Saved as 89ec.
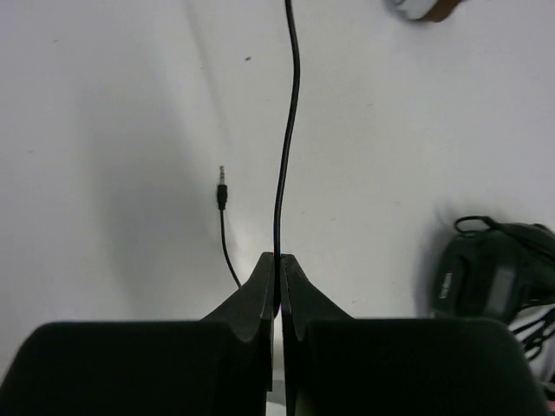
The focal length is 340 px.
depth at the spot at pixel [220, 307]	88 millimeters
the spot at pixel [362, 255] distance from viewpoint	302 millimeters
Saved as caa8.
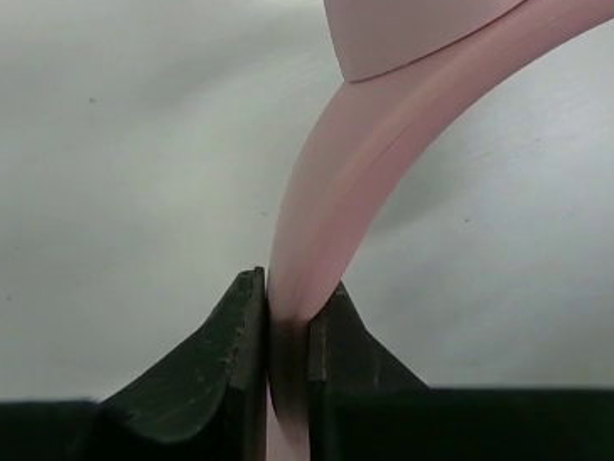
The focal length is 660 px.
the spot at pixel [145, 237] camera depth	277 millimeters
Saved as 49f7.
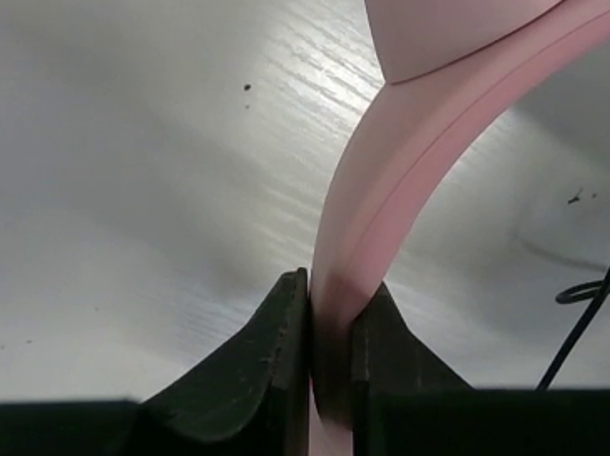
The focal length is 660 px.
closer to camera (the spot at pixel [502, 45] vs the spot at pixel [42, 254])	the spot at pixel [502, 45]
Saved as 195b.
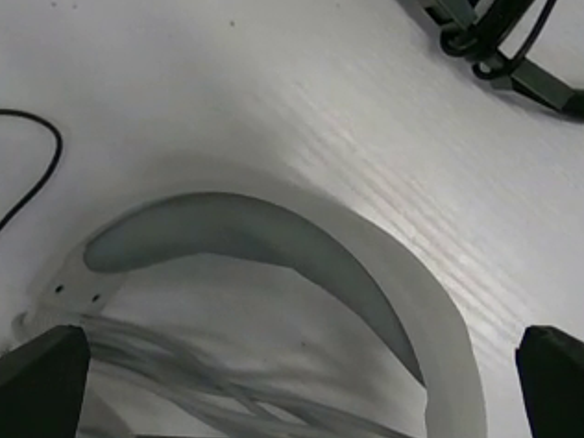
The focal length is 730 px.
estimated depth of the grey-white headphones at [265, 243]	257 millimeters
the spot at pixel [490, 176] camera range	315 millimeters
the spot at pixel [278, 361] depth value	318 millimeters
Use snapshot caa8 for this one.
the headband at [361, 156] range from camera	98 millimeters
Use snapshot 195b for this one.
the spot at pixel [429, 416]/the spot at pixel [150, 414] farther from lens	the spot at pixel [150, 414]
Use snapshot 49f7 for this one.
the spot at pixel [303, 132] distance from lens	207 millimeters
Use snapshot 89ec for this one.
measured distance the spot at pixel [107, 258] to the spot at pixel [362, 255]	207 millimeters
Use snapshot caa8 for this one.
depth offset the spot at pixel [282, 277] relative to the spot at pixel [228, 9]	-143 millimeters
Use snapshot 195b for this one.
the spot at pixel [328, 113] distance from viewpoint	310 millimeters
